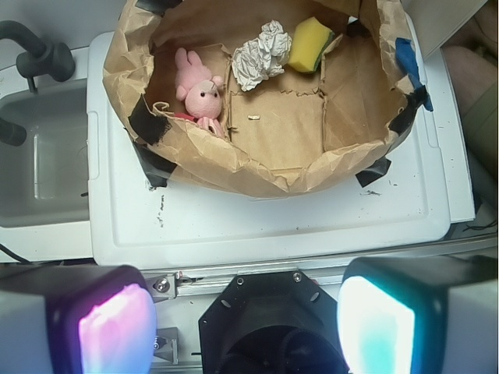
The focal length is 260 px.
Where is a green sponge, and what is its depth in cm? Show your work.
Position in the image: (309, 44)
Edge pixels: (294, 69), (321, 23)
Size in the image = √((321 - 294)² + (69 - 23)²) = 53 px
Actual size ≈ 5.4 cm
Distance from the camera = focal length · actual size / size in the image = 260 · 5.4 / 53 = 26.5 cm
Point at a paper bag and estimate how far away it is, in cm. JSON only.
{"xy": [196, 149], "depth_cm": 17.3}
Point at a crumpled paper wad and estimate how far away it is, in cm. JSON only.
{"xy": [259, 57], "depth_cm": 25.3}
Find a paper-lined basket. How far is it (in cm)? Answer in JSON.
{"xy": [235, 167], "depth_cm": 16.8}
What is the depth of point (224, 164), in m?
0.170
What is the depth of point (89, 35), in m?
0.305
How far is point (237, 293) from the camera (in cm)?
26.8
